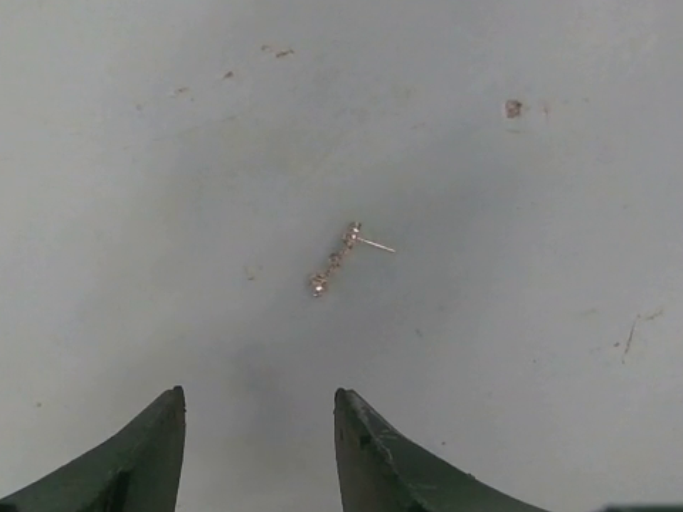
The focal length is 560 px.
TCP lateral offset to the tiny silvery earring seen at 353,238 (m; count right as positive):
+0.026
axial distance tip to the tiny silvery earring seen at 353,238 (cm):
3.2
